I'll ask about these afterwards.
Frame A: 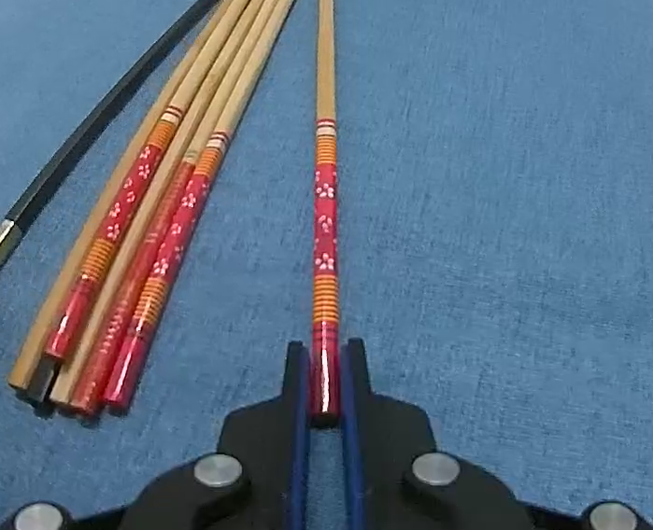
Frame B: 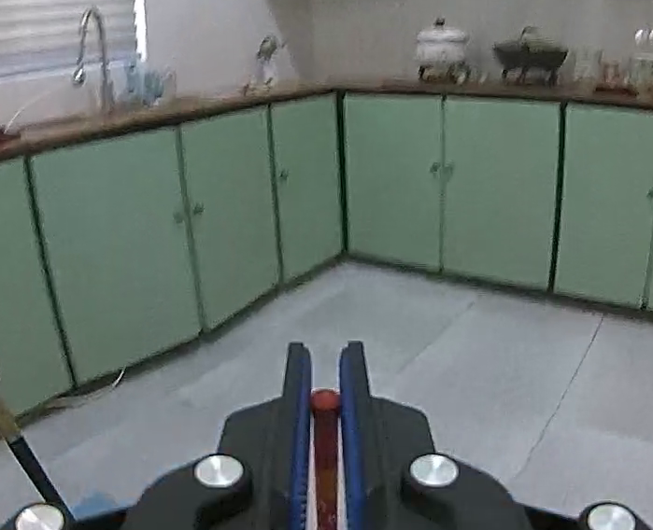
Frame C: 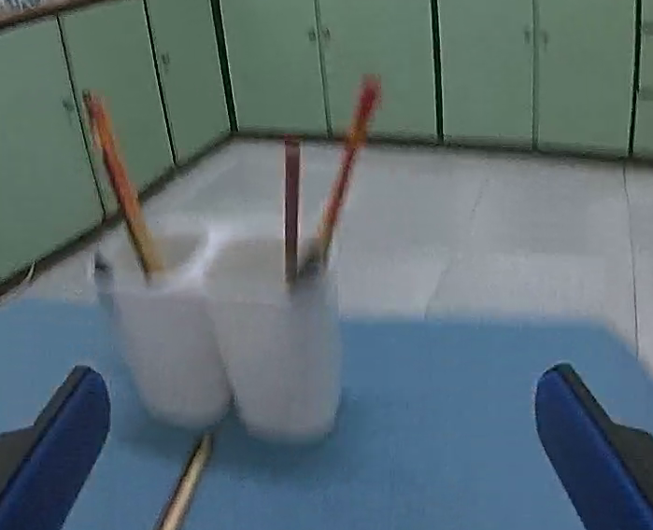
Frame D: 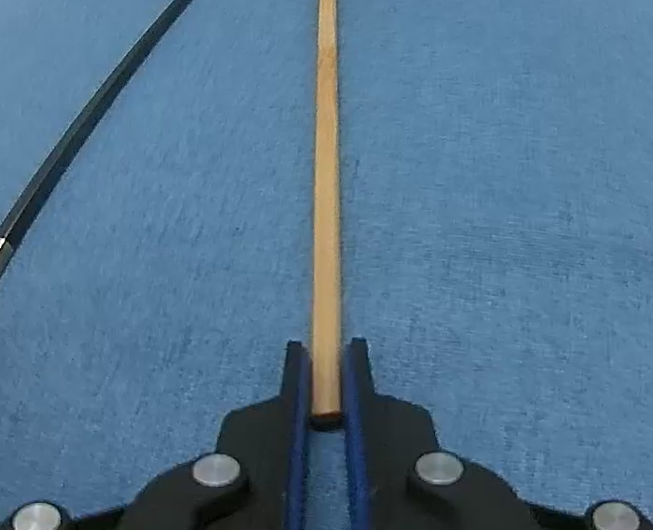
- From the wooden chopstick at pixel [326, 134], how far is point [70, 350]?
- Somewhere around 9.4 centimeters.
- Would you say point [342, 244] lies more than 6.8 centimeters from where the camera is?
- yes
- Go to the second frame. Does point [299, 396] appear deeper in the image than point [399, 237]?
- no
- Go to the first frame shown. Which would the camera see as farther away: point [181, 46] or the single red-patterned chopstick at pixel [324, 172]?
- Farther: point [181, 46]
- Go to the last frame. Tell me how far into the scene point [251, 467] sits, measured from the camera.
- Looks like 8.3 centimeters.
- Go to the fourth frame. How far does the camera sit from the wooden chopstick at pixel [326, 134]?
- Around 16.4 centimeters.
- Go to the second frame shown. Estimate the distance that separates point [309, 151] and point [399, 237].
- About 51.4 centimeters.
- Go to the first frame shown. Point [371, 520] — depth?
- Around 7.6 centimeters.
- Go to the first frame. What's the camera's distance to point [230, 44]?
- 19.2 centimeters or so.
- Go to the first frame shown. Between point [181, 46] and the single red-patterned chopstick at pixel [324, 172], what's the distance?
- Approximately 9.8 centimeters.
